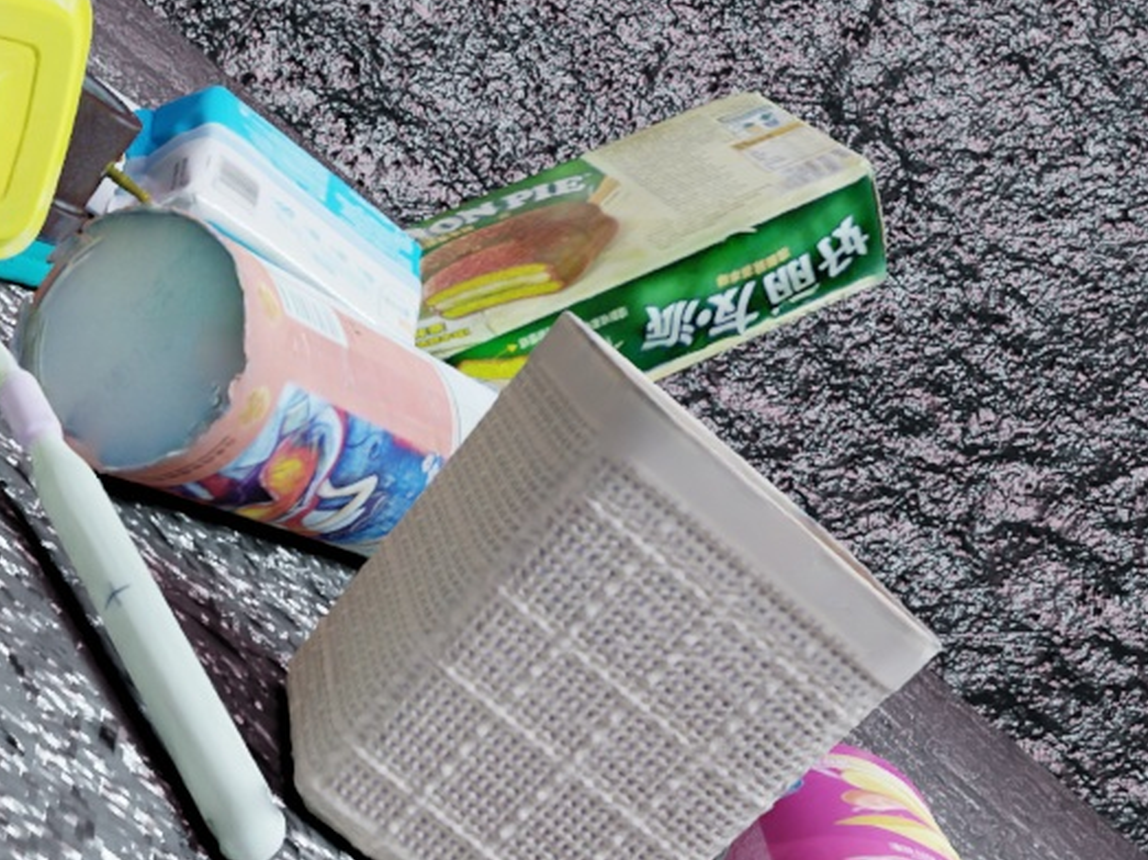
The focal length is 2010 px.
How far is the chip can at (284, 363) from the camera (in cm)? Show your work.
Edges: (43, 282), (414, 502)
Real span parallel to the image plane ≈ 12.6 cm
Span in the image = √((414 - 43)² + (502 - 282)²) = 431 px
Depth = focal length × real span / span in the image = 2010 × 12.6 / 431 = 58.8 cm
